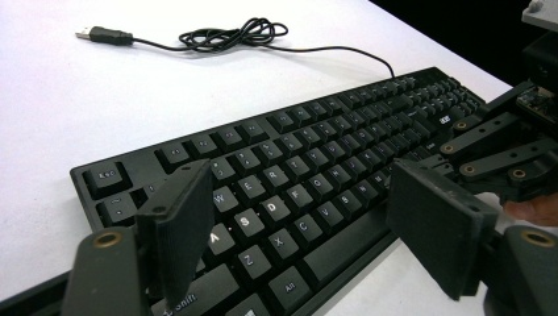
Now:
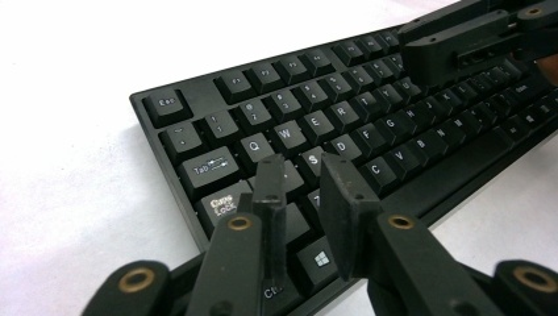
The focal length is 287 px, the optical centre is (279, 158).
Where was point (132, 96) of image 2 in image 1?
[73, 170]
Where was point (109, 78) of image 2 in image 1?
[54, 152]
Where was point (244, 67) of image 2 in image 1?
[184, 139]
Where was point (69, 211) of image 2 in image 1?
out of view
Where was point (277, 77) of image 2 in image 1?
[213, 146]
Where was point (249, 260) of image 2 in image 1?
on the gripper
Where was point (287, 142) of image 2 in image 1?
[221, 206]
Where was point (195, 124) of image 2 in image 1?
[133, 194]
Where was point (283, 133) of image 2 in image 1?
[217, 198]
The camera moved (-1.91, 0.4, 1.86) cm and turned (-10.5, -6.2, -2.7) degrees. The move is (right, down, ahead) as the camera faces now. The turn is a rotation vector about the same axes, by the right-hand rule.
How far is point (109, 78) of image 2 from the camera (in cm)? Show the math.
Match in image 1: (54, 152)
Lens distortion: small
Corrected for the turn = (54, 152) rotated by (10.5, 6.2, 2.7) degrees = (98, 92)
Shift in y = 92 − 78 = 14 px
Pixels from centre = 92 − 158 = -66 px
Depth = (focal length × move down − pixels from centre × move ahead) ÷ shift = (287 × 0.4 − (-66) × 1.86) ÷ 14 = (114.8 − (-122.76)) ÷ 14 = 237.56 ÷ 14 = 17.0 cm
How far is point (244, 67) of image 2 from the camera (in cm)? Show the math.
Match in image 1: (184, 139)
Lens distortion: small
Corrected for the turn = (184, 139) rotated by (10.5, 6.2, 2.7) degrees = (217, 82)
Shift in x = 217 − 244 = -27 px
Pixels from centre = 217 − 279 = -62 px
Depth = (focal length × move right − pixels from centre × move ahead) ÷ shift = (287 × (-1.91) − (-62) × 1.86) ÷ (-27) = (-548.17 − (-115.32)) ÷ (-27) = -432.85 ÷ (-27) = 16.0 cm
